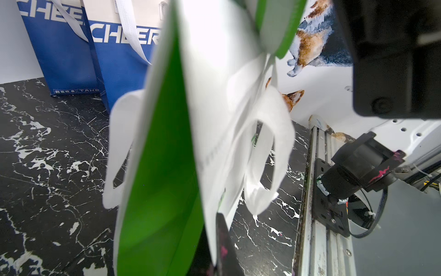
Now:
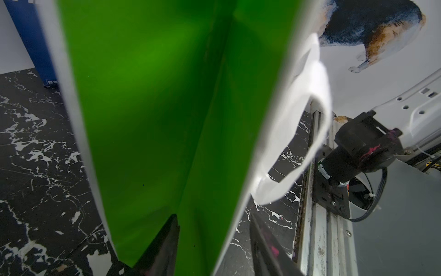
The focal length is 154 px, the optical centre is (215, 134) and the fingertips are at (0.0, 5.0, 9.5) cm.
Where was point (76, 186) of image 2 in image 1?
[76, 196]
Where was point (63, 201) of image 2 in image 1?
[62, 211]
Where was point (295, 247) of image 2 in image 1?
[295, 266]
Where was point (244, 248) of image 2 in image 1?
[243, 265]
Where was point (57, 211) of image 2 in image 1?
[55, 221]
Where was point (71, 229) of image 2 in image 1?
[69, 241]
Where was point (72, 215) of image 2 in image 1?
[71, 225]
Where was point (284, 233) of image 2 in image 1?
[284, 250]
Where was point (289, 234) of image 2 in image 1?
[289, 252]
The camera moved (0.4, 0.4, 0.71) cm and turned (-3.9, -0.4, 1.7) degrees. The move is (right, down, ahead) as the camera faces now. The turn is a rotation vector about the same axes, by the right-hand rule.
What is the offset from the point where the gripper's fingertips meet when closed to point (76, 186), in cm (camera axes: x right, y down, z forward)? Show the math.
Same point in image 1: (76, 196)
Lens distortion: small
Without the rotation = (76, 196) rotated by (3.9, 0.4, -1.7) degrees = (83, 188)
Parallax in x = 83 - 76 = 7 px, too small to triangulate
Depth ≈ 23.6 cm
Right of the camera ≈ -21.4 cm
Down from the camera ≈ 7.5 cm
From the fingertips = (right, down, depth) - fingertips = (-21.4, 7.5, 23.6) - (0.0, 5.0, 9.5) = (-21.4, 2.5, 14.1) cm
Between the fingers? no
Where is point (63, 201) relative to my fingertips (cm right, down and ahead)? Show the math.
Same point in image 1: (62, 211)
Lens distortion: small
Without the rotation = (62, 211) rotated by (3.9, 0.4, -1.7) degrees = (71, 202)
Parallax in x = 71 - 63 = 8 px, too small to triangulate
Depth ≈ 21.9 cm
Right of the camera ≈ -21.7 cm
Down from the camera ≈ 9.0 cm
From the fingertips = (right, down, depth) - fingertips = (-21.7, 9.0, 21.9) - (0.0, 5.0, 9.5) = (-21.7, 4.0, 12.4) cm
Between the fingers? no
